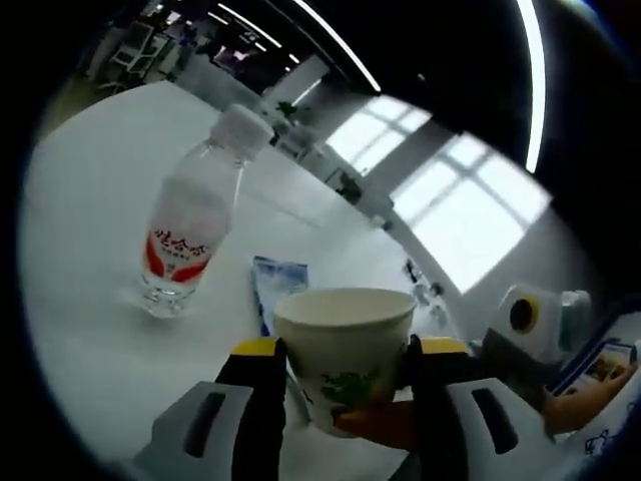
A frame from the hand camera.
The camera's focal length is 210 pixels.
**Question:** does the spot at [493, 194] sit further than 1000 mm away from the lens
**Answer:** Yes.

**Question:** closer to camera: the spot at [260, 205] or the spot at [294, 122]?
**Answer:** The spot at [260, 205].

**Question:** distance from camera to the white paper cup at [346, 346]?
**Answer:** About 77 mm.

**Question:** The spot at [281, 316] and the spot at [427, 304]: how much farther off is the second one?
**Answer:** About 922 mm.

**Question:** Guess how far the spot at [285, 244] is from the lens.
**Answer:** About 400 mm.

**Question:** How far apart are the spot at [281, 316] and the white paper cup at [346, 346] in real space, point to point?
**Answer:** About 33 mm.

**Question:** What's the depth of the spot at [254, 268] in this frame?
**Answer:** About 267 mm.

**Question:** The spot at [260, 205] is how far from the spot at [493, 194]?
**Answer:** About 2734 mm.

